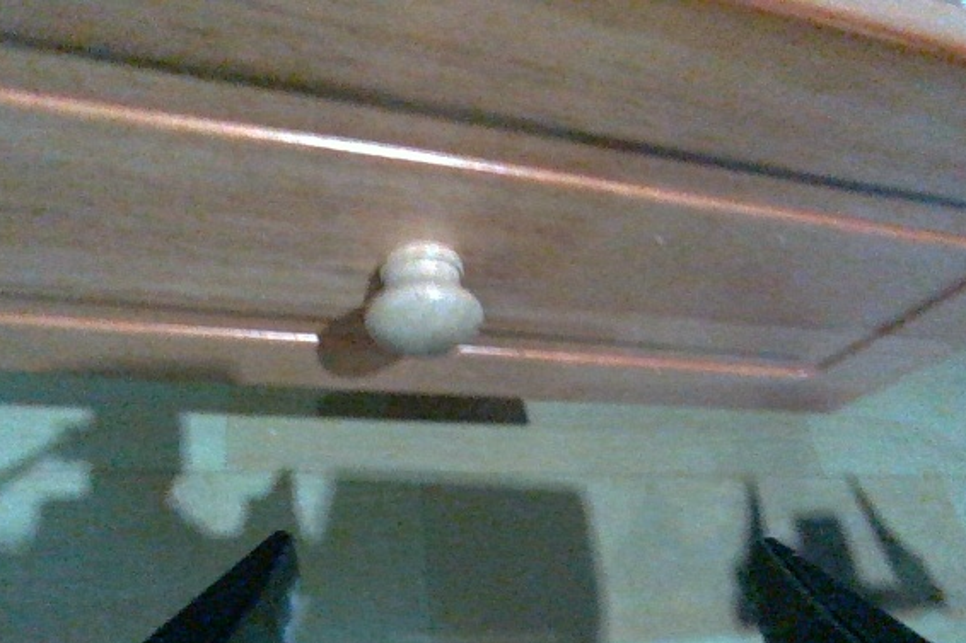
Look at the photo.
Input: Fingertips to the knob located at (422,302): how far? Measure in m.
Output: 0.053 meters.
